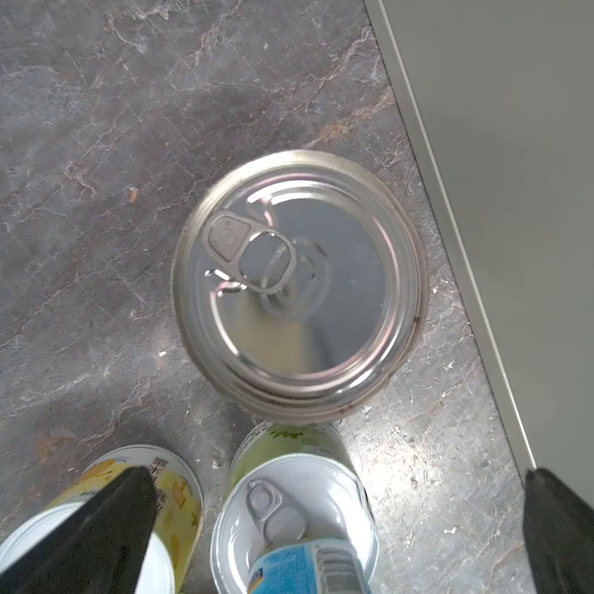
How far laterally do the gripper fingers have to travel to be aligned with the tall can at (299, 270)? (in millimeters) Reply in plain English. Just about 10mm left.
Please give the horizontal and the vertical move that line up the jaws with the white lid at (154, 593). (in millimeters) Reply in plain English. That's 74mm left and 92mm down.
In the hand cam, gripper up or down to aim squarely at the tall can at (299, 270)? Reply in plain English. I'd say up.
